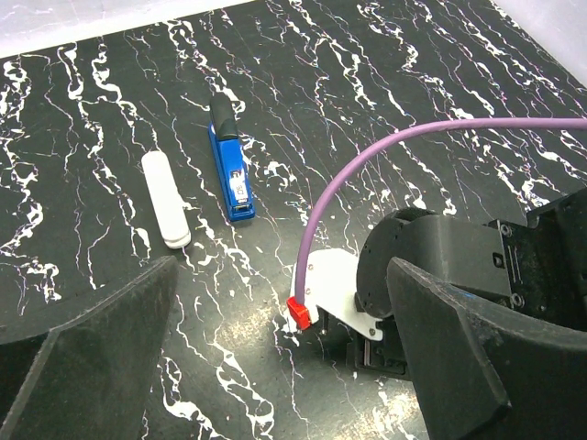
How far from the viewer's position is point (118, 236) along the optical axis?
0.41 m

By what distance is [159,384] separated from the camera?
1.149 feet

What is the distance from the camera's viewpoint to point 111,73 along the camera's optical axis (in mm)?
508

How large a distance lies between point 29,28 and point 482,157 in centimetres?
67.5

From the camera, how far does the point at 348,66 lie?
22.42 inches

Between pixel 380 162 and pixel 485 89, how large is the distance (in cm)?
25.7

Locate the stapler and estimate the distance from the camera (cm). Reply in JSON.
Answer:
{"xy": [230, 169], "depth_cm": 41.6}

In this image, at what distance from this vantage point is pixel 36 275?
0.38m

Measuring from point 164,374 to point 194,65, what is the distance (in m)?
0.42

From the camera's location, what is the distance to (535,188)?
0.51 m

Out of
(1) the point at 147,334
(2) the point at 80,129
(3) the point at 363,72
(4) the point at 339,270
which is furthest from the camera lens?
(3) the point at 363,72

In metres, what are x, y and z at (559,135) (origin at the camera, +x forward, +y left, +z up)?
(0.561, -0.430, 0.139)

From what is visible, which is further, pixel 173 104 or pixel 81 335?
pixel 173 104

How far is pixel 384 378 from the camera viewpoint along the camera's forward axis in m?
0.38

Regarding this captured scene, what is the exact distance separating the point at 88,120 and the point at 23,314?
0.25 m

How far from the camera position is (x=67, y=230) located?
1.326 ft

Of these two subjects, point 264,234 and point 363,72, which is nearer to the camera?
point 264,234

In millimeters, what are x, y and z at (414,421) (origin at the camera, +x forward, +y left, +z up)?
(364, -130, -203)
